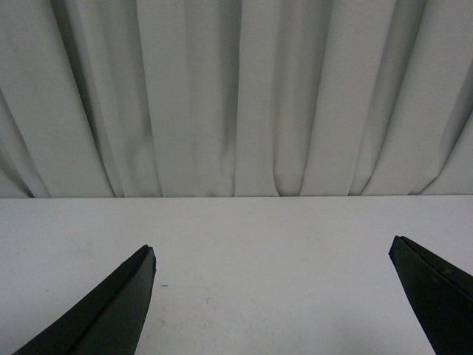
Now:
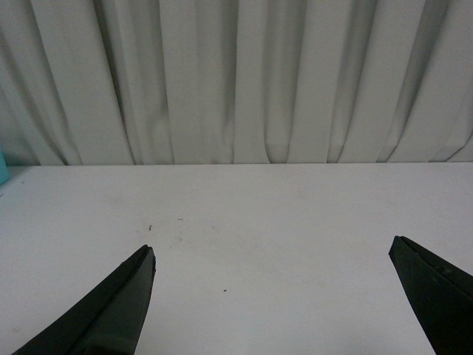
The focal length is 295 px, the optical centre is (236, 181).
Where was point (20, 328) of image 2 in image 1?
[22, 329]
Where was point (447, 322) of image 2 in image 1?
on the gripper
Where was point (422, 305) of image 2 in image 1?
on the gripper
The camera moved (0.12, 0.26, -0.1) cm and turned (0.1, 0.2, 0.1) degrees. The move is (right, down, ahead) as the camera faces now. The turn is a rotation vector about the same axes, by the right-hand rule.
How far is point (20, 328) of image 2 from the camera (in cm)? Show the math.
Match in image 1: (22, 329)
Lens distortion: small
With the camera's turn undone = (22, 329) rotated by (-0.1, -0.2, -0.1) degrees = (20, 330)
Parallax in y = 330 - 328 = 2 px, too small to triangulate
Depth ≈ 34.8 cm
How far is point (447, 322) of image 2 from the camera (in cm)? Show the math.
Match in image 1: it moves with the camera, so can't triangulate
Depth ≈ 7.5 cm
